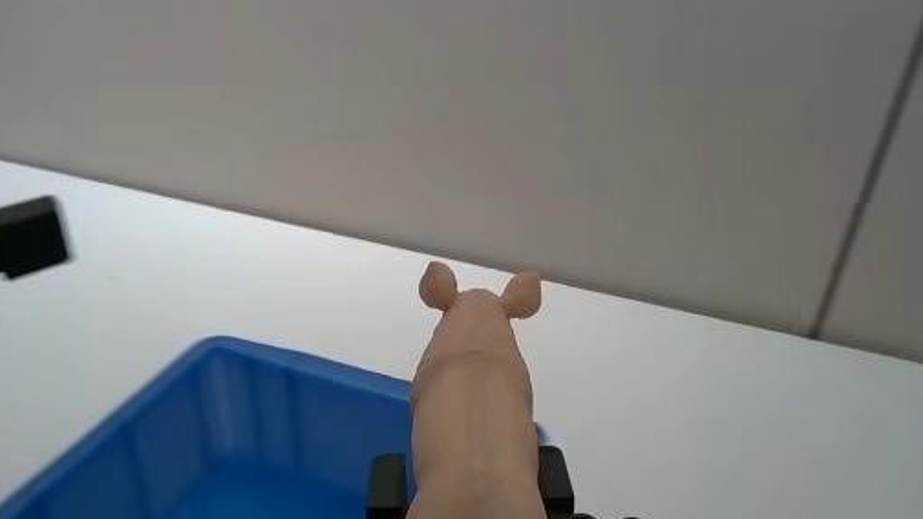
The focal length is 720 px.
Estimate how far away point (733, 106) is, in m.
0.472
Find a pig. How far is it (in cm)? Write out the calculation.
Position in the image: (474, 455)
Edge pixels: (412, 438), (538, 445)
Span in the image = sqrt((538 - 412)^2 + (445 - 438)^2) = 126 px
Actual span ≈ 2.6 cm
Depth = focal length * actual span / span in the image = 720 * 2.6 / 126 = 14.9 cm
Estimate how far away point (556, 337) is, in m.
0.504
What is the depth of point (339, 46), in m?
0.555
